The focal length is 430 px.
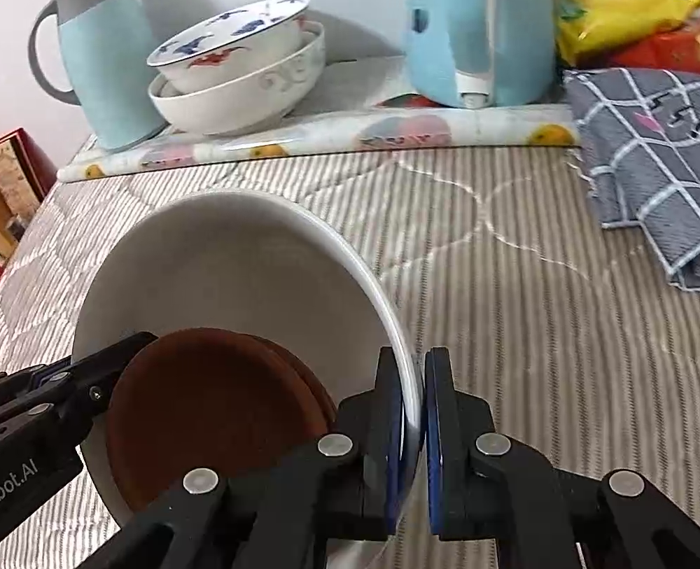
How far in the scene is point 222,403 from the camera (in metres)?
0.121

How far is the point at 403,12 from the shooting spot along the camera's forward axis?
0.424 metres

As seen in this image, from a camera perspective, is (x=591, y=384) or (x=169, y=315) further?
(x=591, y=384)

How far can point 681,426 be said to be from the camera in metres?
0.181

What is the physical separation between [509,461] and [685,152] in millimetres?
293

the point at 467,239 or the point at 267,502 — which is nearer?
the point at 267,502

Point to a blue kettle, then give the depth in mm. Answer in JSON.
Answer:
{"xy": [475, 3], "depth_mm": 228}

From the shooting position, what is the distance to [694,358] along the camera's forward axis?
20.0cm

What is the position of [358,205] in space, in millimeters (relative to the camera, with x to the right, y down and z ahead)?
(6, -61, 330)

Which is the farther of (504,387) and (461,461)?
(504,387)

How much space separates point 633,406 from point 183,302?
232 millimetres

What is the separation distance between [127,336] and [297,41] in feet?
1.109

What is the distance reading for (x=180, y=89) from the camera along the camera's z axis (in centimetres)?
36.1

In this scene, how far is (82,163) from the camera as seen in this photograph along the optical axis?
458 millimetres

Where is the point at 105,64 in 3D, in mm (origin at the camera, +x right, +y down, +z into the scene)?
(-289, -237, 386)

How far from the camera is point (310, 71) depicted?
1.215 ft

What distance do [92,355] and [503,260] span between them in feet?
0.797

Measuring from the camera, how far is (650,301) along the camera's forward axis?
22.7 cm
